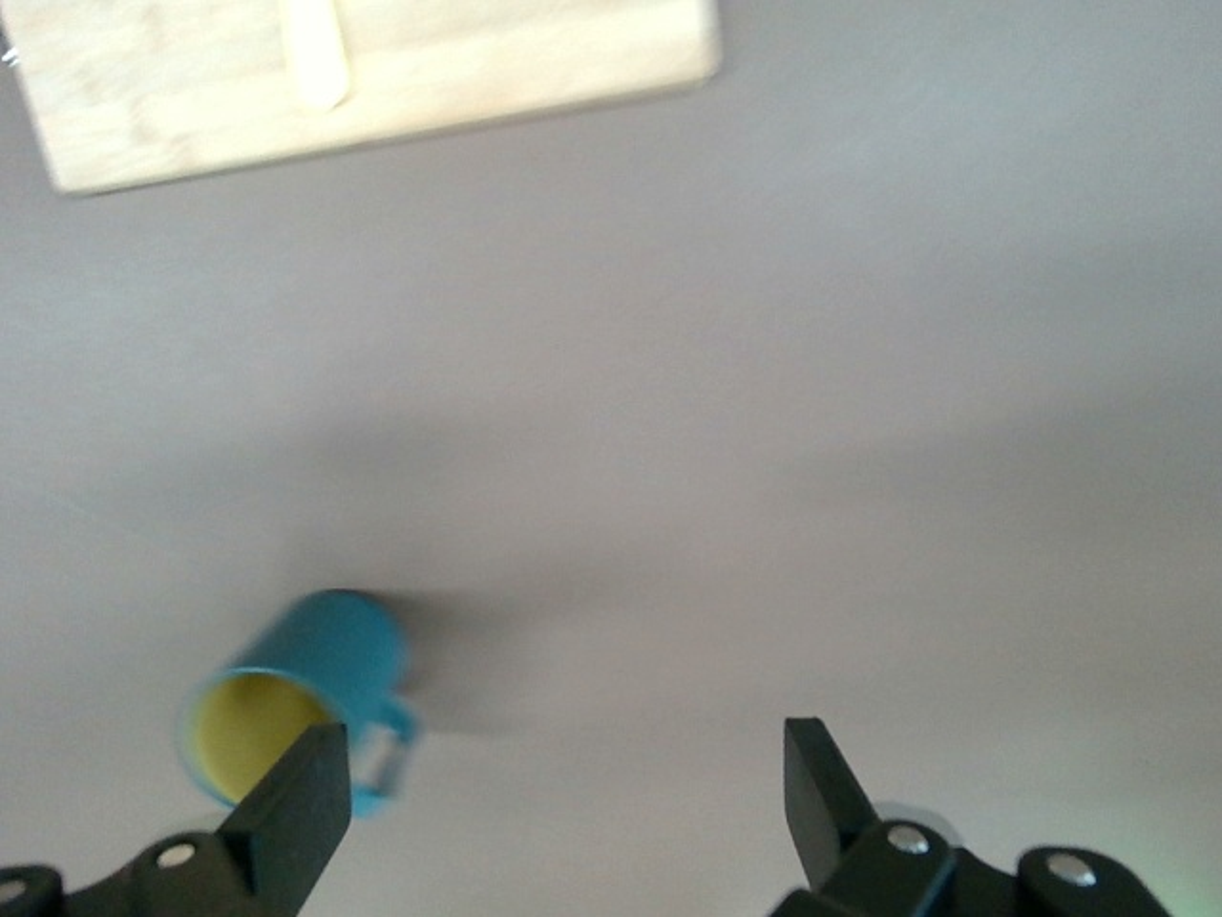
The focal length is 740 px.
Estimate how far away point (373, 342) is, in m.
0.394
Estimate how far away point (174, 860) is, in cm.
10.1
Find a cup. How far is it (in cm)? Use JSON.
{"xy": [329, 663], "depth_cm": 36.4}
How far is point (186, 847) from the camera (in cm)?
10.5
